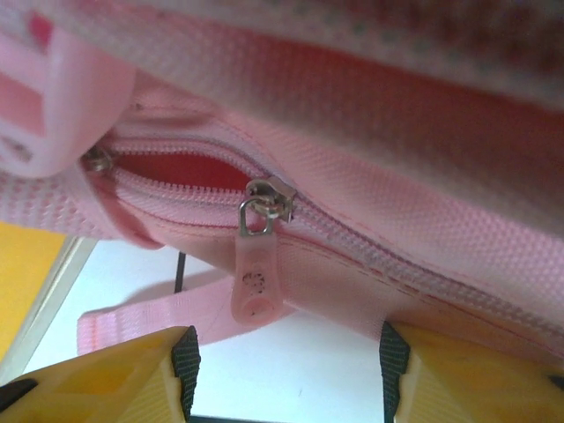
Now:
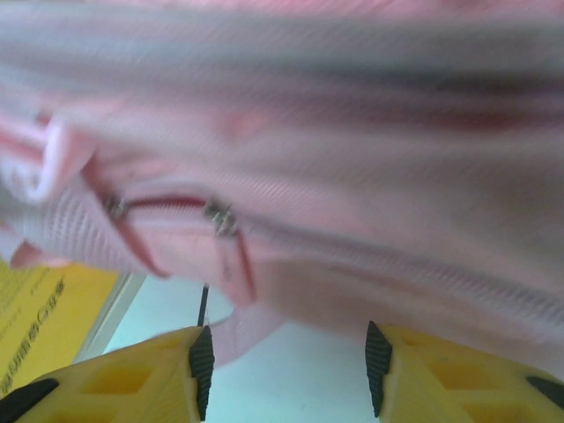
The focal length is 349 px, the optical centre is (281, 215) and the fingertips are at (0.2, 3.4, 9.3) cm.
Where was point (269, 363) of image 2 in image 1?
[266, 343]
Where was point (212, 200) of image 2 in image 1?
[266, 181]
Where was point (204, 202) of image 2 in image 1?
[249, 179]
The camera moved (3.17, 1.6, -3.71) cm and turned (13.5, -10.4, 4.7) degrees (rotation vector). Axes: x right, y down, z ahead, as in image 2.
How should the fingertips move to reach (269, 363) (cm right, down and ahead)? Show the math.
In image 1: (266, 343)
Lens distortion: small
With the camera's turn undone = (266, 343) rotated by (-13.5, 10.4, -4.7) degrees = (348, 448)
Shift in y = 448 - 363 = 85 px
Pixels from centre = 448 - 215 = 233 px
Depth = (focal length × move down - pixels from centre × move ahead) / shift = (349 × 1.6 - 233 × (-3.71)) / 85 = (558.4 - (-864.43)) / 85 = 1422.83 / 85 = 16.7 cm
Right of the camera = (x - centre x) × depth / focal length = (269 - 281) × 16.7 / 349 = -0.6 cm
Down from the camera = (y - centre y) × depth / focal length = (363 - 215) × 16.7 / 349 = 7.1 cm
From the fingertips = (right, down, depth) - fingertips = (-0.6, 7.1, 16.7) - (0.2, 3.4, 9.3) = (-0.8, 3.7, 7.4) cm
Would the fingertips close on that exact spot? no
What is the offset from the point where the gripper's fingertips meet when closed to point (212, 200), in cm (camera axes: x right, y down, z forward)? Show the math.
In image 1: (266, 181)
Lens distortion: small
With the camera's turn undone = (266, 181) rotated by (-13.5, 10.4, -4.7) degrees = (331, 263)
Shift in x = 331 - 212 = 119 px
Pixels from centre = 331 - 281 = 50 px
Depth = (focal length × move right - pixels from centre × move ahead) / shift = (349 × 3.17 - 50 × (-3.71)) / 119 = (1106.33 - (-185.5)) / 119 = 1291.83 / 119 = 10.9 cm
Right of the camera = (x - centre x) × depth / focal length = (212 - 281) × 10.9 / 349 = -2.2 cm
Down from the camera = (y - centre y) × depth / focal length = (200 - 215) × 10.9 / 349 = -0.5 cm
From the fingertips = (right, down, depth) - fingertips = (-2.2, -0.5, 10.9) - (0.2, 3.4, 9.3) = (-2.4, -3.9, 1.6) cm
Would the fingertips close on that exact spot? no
